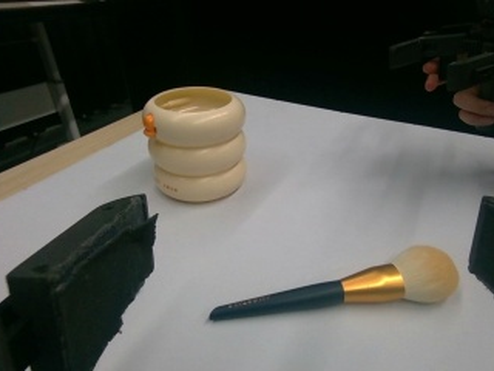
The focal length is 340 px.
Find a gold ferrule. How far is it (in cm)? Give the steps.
Location: (375, 285)
Edge pixels: (343, 290), (402, 280)
Apparent span = √((402 − 343)² + (290 − 280)²) = 60 px
True span ≈ 4.6 cm
Distance = focal length × true span / apparent span = 340 × 4.6 / 60 = 26.1 cm
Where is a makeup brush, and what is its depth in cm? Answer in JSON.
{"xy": [419, 279], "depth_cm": 24.9}
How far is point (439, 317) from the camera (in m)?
0.254
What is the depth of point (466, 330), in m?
0.246
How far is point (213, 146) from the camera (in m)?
0.327
